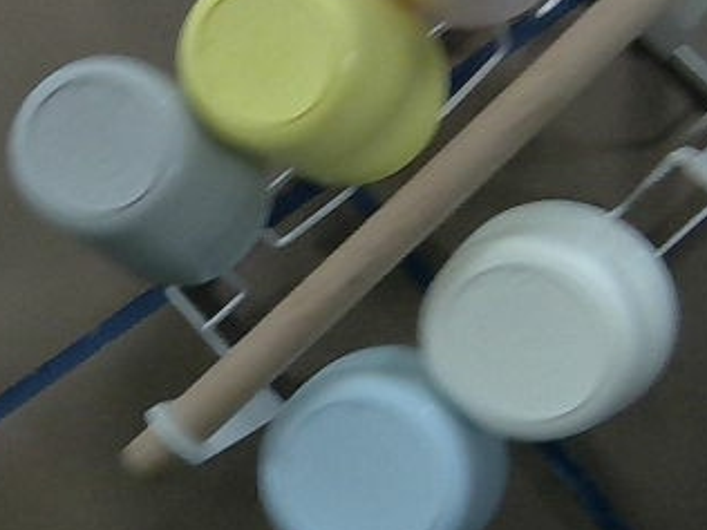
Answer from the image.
| depth of the surface at <435, 426> | 30.5 cm |
| lens-to-surface at <618, 150> distance | 44.3 cm |
| the surface at <415, 387> depth | 30.9 cm |
| the surface at <236, 36> distance from viewpoint | 30.2 cm |
| the surface at <383, 41> camera depth | 31.3 cm |
| depth at the surface at <594, 48> | 28.2 cm |
| the surface at <236, 36>–the surface at <415, 387> distance | 11.6 cm |
